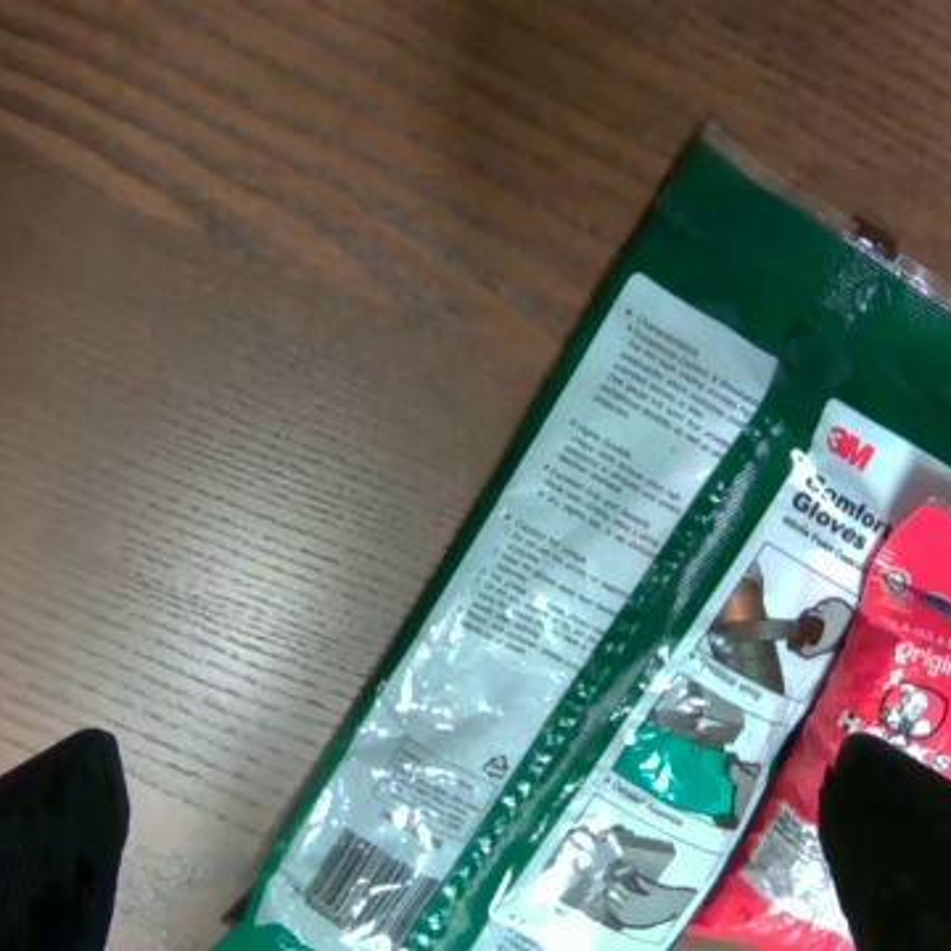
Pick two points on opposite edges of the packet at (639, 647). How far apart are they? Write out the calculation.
Actual size ~ 12.0 cm
Edge pixels: (459, 534), (783, 738)
Size in pixels = sqrt((783 - 459)**2 + (738 - 534)**2) = 383 px
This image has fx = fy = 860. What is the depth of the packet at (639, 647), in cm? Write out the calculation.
Depth = focal length * actual size / size in pixels = 860 * 12.0 / 383 = 26.9 cm
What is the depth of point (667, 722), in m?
0.265
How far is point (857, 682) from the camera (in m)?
0.257
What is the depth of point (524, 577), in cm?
26.0
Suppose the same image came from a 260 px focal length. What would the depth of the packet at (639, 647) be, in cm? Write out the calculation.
Depth = focal length * actual size / size in pixels = 260 * 12.0 / 383 = 8.1 cm
